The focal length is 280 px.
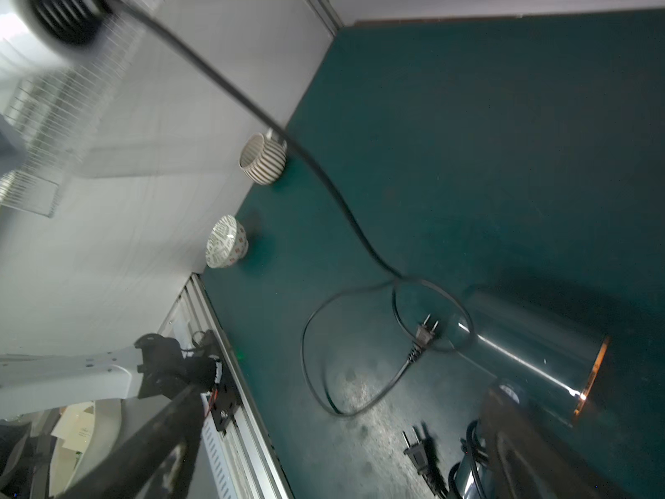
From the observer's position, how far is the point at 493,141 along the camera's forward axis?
38.4cm

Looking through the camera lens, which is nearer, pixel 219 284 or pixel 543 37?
pixel 543 37

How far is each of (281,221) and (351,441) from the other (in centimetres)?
41.8

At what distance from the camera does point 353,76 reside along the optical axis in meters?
0.639

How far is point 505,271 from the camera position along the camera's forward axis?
325 millimetres

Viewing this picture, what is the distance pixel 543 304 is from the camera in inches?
11.57

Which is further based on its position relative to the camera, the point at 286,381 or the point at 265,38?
the point at 265,38

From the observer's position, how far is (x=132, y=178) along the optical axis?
63.7 centimetres

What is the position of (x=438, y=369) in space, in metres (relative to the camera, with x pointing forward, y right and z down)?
(0.339, 0.128, 0.135)

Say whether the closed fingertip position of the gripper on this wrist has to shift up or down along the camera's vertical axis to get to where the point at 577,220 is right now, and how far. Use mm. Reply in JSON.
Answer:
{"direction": "up", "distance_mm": 78}

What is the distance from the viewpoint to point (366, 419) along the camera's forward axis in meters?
0.374

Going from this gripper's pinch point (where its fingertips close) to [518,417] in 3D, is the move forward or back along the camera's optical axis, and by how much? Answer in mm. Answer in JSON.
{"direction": "back", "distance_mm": 19}

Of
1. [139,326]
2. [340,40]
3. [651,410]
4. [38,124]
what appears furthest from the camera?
[139,326]

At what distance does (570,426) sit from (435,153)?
34.8 centimetres

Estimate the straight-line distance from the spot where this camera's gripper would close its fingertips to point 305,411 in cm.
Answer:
39.0

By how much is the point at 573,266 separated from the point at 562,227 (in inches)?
1.68

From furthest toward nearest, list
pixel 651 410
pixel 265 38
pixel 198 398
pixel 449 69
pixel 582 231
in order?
pixel 265 38 > pixel 449 69 > pixel 582 231 > pixel 651 410 > pixel 198 398

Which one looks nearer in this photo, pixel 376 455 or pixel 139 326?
pixel 376 455

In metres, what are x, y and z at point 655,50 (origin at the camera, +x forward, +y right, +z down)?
(0.300, 0.360, -0.207)

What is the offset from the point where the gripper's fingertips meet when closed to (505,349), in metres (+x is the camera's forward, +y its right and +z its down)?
(0.151, 0.151, 0.034)

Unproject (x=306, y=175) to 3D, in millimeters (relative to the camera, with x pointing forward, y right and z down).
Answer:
(628, -58, -156)

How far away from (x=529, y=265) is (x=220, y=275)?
0.655 m

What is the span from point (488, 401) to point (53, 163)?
75.2 centimetres

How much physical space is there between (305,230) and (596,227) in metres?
0.437

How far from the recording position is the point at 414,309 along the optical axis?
1.246ft

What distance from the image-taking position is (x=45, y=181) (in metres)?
0.532

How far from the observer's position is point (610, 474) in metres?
0.232
